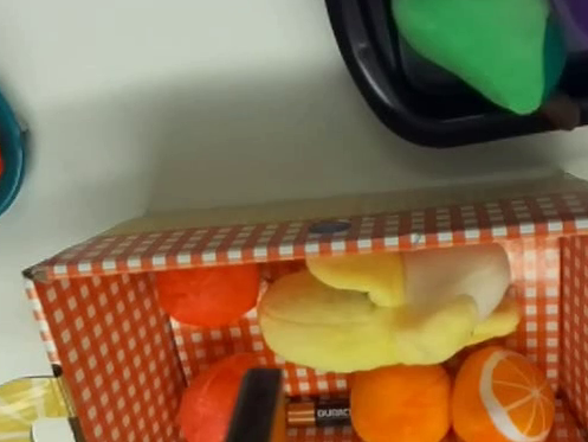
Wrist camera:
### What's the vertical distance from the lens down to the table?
41.5 cm

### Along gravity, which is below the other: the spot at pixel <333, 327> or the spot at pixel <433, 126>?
the spot at pixel <433, 126>

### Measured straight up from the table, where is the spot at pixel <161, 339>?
2.9 cm

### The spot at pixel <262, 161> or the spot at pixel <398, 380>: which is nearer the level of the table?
the spot at pixel <262, 161>

